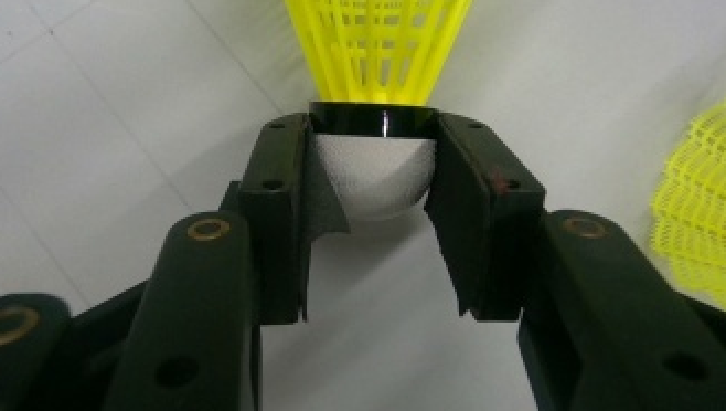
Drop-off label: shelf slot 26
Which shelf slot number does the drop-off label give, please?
The label gives shelf slot 26.
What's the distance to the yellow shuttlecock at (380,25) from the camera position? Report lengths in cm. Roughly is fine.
8 cm from the camera.
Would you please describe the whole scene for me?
A dark gripper reaches in from the bottom of the view, with its two jaws around the rounded white base of a bright yellow shuttlecock. Part of another yellow, net-like object is visible at the right edge. The surface beneath is pale, with a few thin lines on the left.
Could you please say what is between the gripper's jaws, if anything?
The base of a yellow shuttlecock.
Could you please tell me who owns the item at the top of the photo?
I'm sorry, but the photo doesn't show who owns it.
